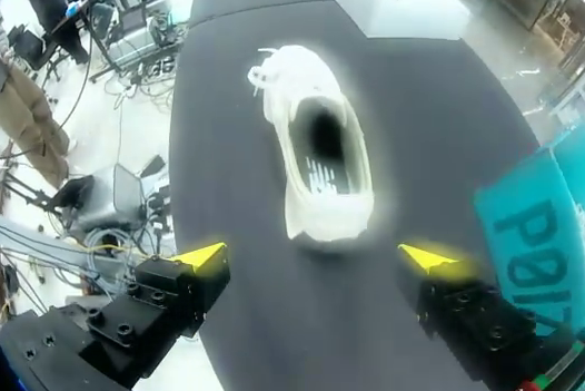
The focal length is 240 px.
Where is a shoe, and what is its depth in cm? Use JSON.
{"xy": [320, 182], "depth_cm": 25.2}
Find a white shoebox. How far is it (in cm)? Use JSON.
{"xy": [393, 1], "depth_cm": 35.1}
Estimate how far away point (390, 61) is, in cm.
39.9
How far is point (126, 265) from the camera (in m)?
0.696
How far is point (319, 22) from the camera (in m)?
0.443
